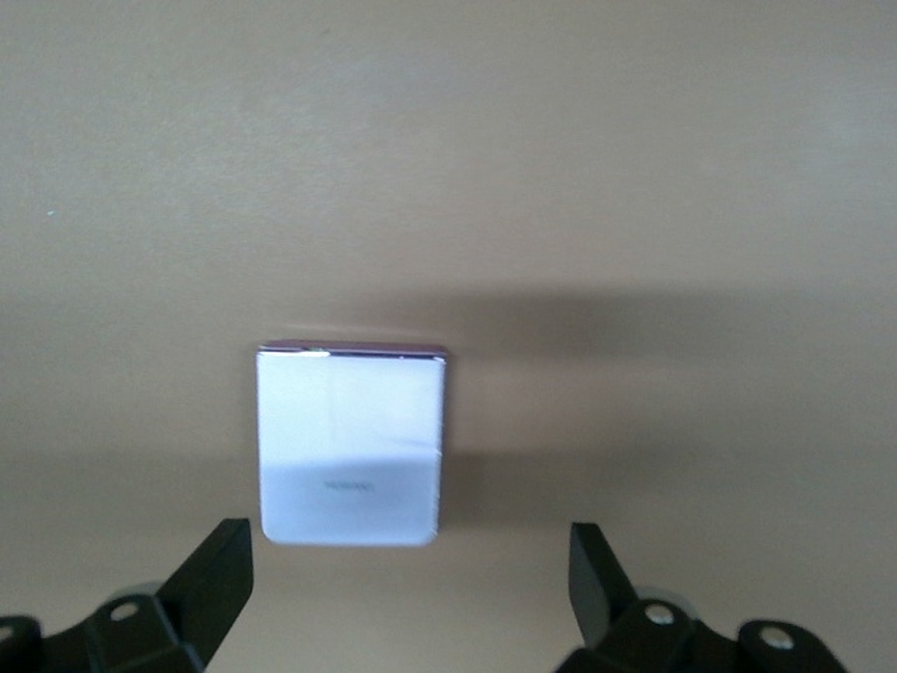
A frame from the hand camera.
Q1. The phone at [352, 442] — how much sideways and how much up or down to line up?
[a] 1.2 inches to the left, 0.3 inches up [b] 1.2 inches to the right, 0.3 inches up
A1. a

Q2. What's the depth of the phone at [352, 442] in this frame?
[a] 14.2 inches [b] 9.0 inches
A2. b

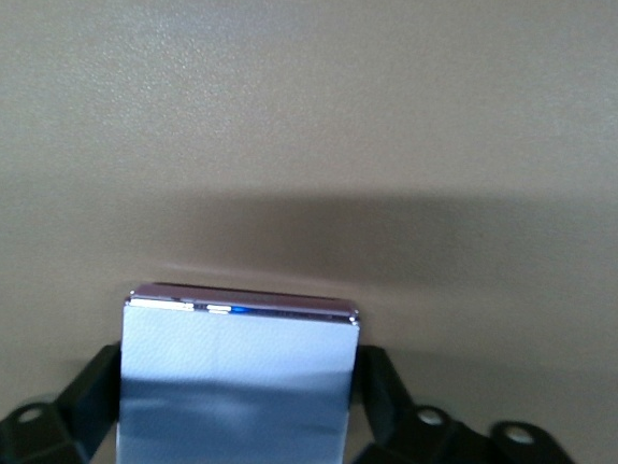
Q3. What's the depth of the phone at [240, 378] in this frame?
[a] 5.3 inches [b] 2.7 inches [c] 1.4 inches
A3. a

